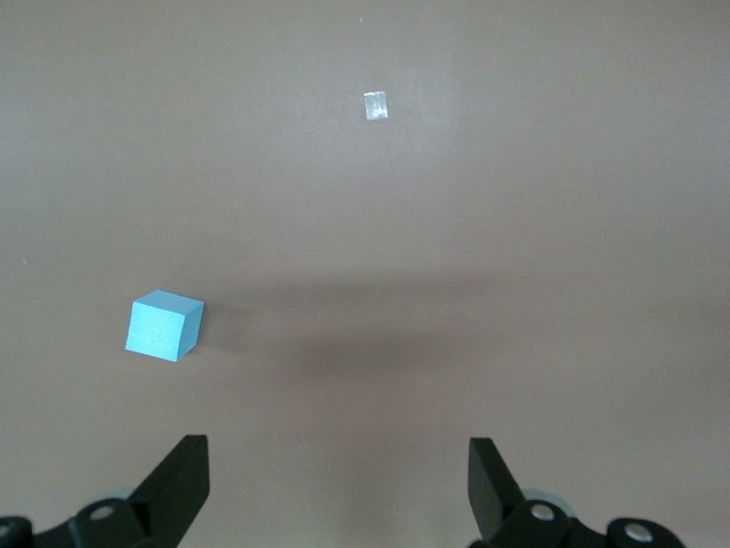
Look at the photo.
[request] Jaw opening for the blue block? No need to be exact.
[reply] about 78 millimeters
